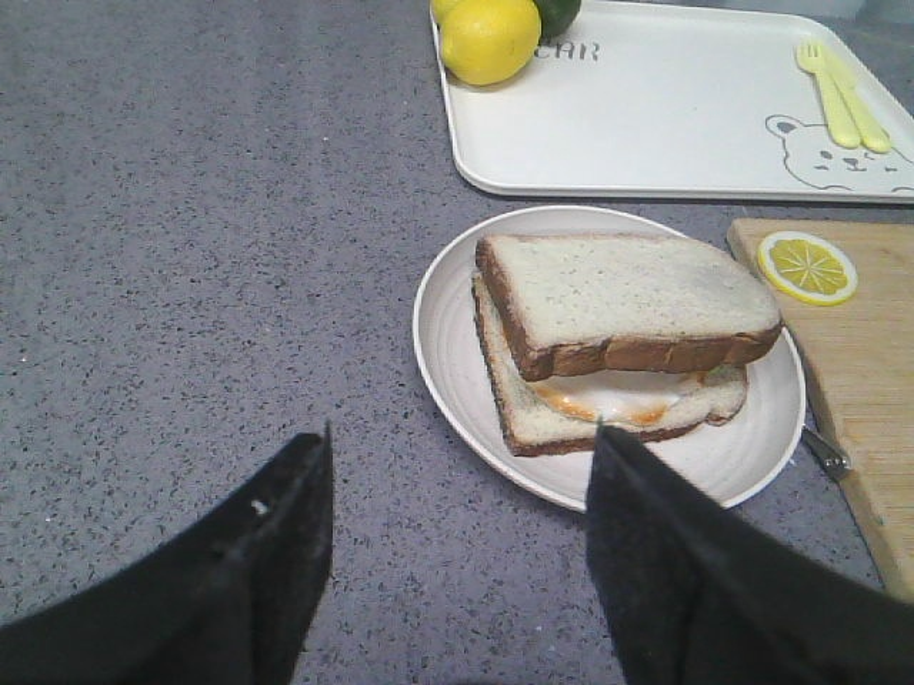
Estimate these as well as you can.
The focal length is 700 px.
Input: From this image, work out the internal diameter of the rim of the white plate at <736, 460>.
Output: approximately 19.0 cm
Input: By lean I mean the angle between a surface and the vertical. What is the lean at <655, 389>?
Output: approximately 75 deg
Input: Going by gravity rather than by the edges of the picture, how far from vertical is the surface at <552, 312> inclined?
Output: approximately 73 deg
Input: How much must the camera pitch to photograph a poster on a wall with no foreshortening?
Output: approximately 51 deg
